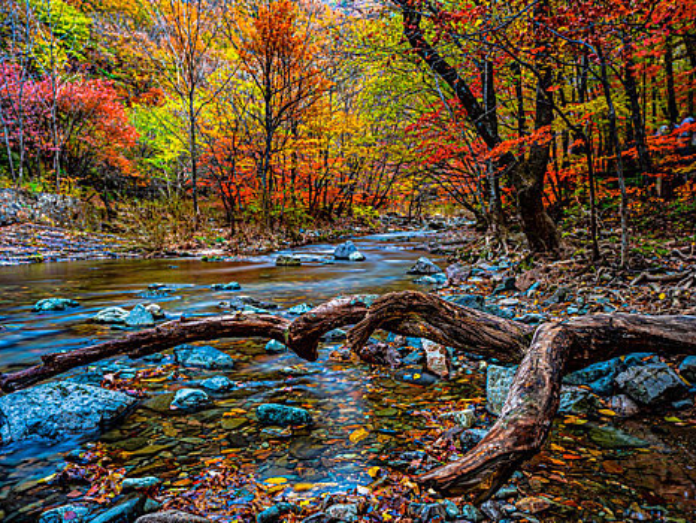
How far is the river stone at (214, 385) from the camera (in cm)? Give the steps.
Opposite edges: (198, 385), (234, 385)
Actual size: about 30.8 cm
Size in the image = 234 - 198 = 36 px
Focal length: about 370 px
Distance from the camera = focal length * actual size / size in the image = 370 * 30.8 / 36 = 316.6 cm
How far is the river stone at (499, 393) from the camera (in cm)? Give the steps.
Opposite edges: (501, 365), (496, 416)
Actual size: about 36.3 cm
Size in the image = sqrt((501 - 496)^2 + (416 - 365)^2) = 51 px
Distance from the camera = focal length * actual size / size in the image = 370 * 36.3 / 51 = 263.4 cm
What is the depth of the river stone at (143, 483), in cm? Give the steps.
Opposite edges: (121, 484), (161, 481)
Actual size: about 20.4 cm
Size in the image = sqrt((161 - 121)^2 + (484 - 481)^2) = 40 px
Distance from the camera = focal length * actual size / size in the image = 370 * 20.4 / 40 = 188.7 cm
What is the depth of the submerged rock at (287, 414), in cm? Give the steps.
Opposite edges: (255, 412), (312, 418)
Actual size: about 39.6 cm
Size in the image = sqrt((312 - 255)^2 + (418 - 412)^2) = 57 px
Distance from the camera = focal length * actual size / size in the image = 370 * 39.6 / 57 = 257.1 cm
